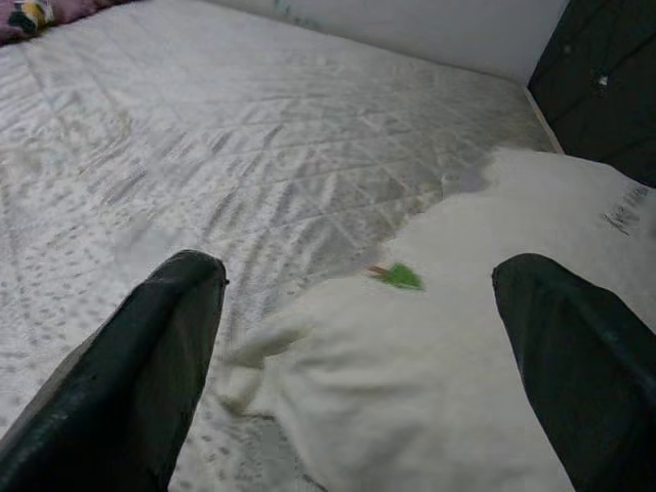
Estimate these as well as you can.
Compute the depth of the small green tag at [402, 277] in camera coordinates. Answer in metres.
0.371

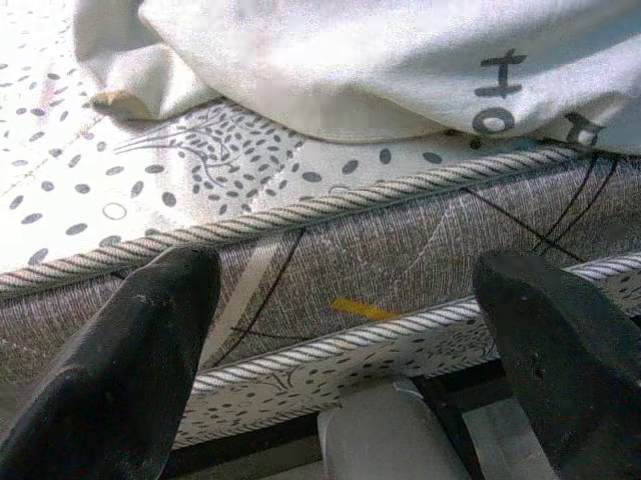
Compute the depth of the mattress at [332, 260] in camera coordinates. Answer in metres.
0.166

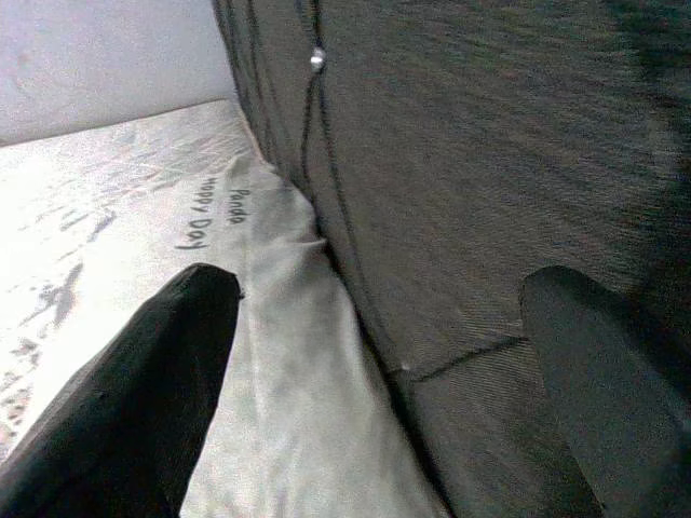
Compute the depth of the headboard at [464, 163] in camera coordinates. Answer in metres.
0.152

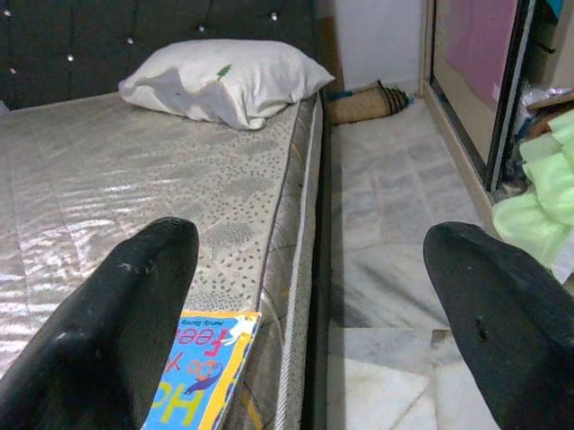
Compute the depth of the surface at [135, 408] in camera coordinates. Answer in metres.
0.069

